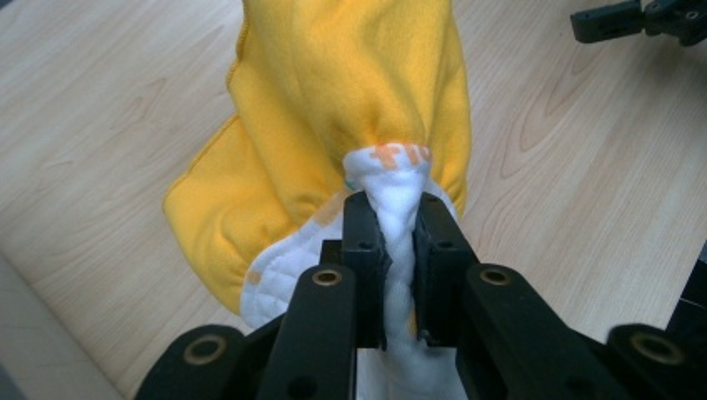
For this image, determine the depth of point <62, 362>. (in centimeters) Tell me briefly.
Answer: The distance from the camera to point <62, 362> is 21 cm.
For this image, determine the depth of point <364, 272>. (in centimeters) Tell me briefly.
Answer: The distance from the camera to point <364, 272> is 8 cm.
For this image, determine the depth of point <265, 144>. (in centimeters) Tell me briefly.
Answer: The distance from the camera to point <265, 144> is 14 cm.
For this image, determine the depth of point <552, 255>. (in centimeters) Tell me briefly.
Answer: The distance from the camera to point <552, 255> is 25 cm.
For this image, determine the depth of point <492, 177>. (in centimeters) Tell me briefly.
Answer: The distance from the camera to point <492, 177> is 27 cm.
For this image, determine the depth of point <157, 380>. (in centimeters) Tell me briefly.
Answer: The distance from the camera to point <157, 380> is 5 cm.
